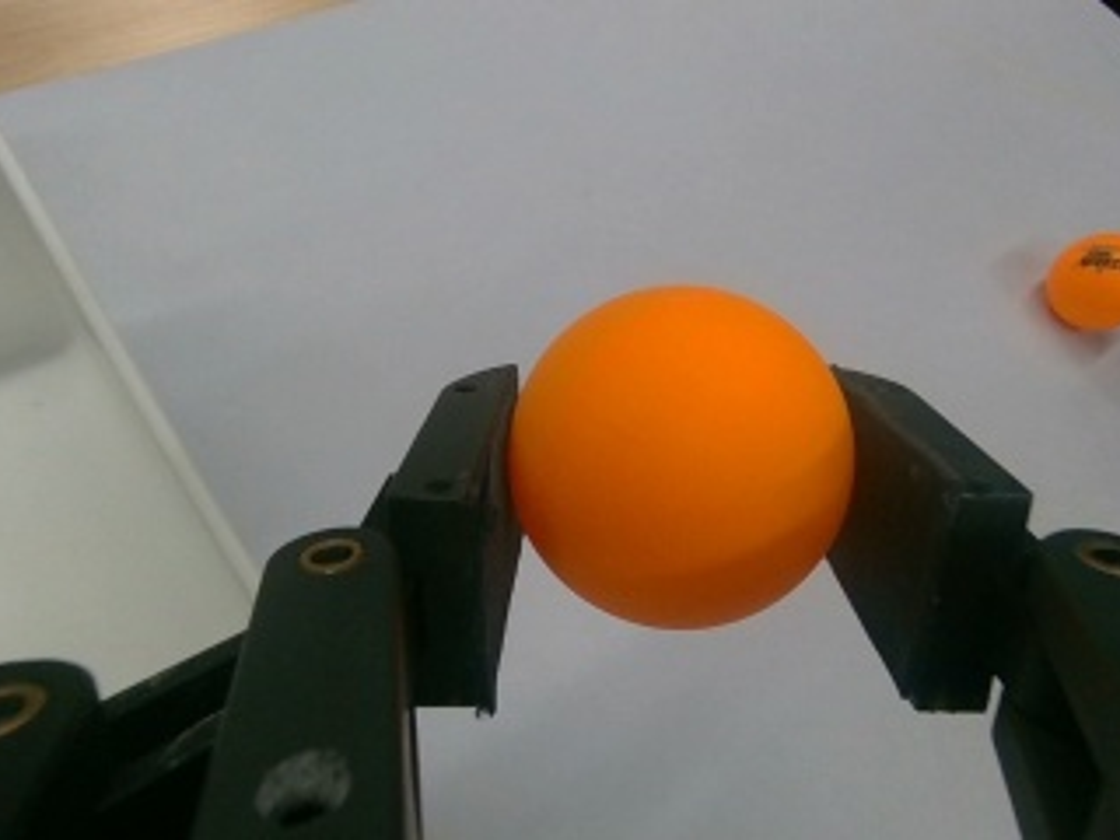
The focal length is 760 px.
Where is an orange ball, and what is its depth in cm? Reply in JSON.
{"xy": [1104, 281], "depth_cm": 30.4}
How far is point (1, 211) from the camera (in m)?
0.18
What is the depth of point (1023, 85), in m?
0.41
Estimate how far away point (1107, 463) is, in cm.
30.2
